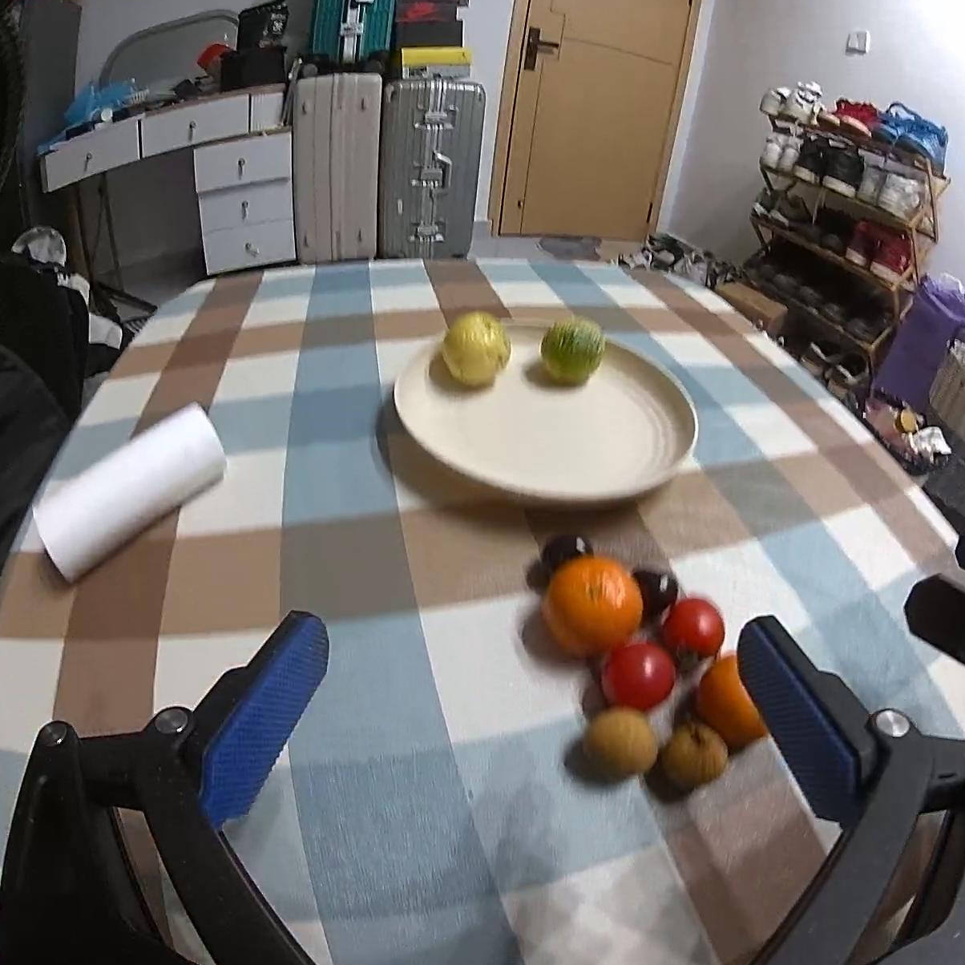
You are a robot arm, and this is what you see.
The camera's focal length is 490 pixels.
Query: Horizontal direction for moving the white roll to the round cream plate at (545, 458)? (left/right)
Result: Right
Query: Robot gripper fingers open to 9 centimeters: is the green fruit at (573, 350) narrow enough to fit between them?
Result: Yes
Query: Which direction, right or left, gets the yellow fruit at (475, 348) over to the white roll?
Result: Left
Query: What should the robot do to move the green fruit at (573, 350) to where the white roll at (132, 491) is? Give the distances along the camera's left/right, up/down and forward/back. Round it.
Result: 24 centimeters left, 10 centimeters down, 14 centimeters back
